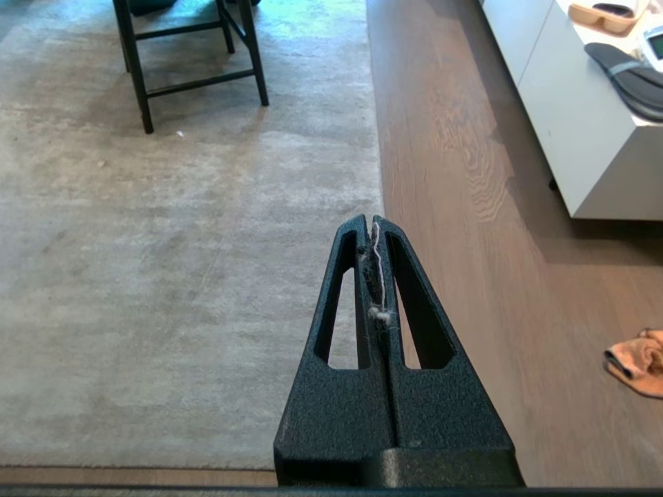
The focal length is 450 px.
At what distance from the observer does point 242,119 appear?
1525 millimetres

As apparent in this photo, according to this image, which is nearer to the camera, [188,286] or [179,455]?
[179,455]

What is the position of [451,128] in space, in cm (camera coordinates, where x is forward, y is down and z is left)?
(155.5, -41.3, -41.2)

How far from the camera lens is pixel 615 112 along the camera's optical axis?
1005 mm

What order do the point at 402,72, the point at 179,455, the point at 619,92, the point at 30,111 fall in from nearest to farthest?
the point at 179,455
the point at 619,92
the point at 30,111
the point at 402,72

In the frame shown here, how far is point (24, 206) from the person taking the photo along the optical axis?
1.247 m

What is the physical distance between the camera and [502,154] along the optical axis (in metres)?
1.482

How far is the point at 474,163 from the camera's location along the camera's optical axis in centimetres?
145.1

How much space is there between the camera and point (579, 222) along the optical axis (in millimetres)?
1316

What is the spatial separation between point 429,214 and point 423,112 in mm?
486

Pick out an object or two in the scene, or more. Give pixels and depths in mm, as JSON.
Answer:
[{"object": "cloth", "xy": [648, 353], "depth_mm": 1011}]

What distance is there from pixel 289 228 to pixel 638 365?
90.3cm

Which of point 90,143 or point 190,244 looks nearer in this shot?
point 190,244

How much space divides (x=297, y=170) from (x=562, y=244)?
79.6cm

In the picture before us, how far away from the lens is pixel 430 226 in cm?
127.9

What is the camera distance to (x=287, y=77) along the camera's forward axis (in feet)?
5.535

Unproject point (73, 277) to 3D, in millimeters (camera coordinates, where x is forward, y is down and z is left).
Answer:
(1119, 72, 643)

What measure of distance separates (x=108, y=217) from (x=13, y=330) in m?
0.366
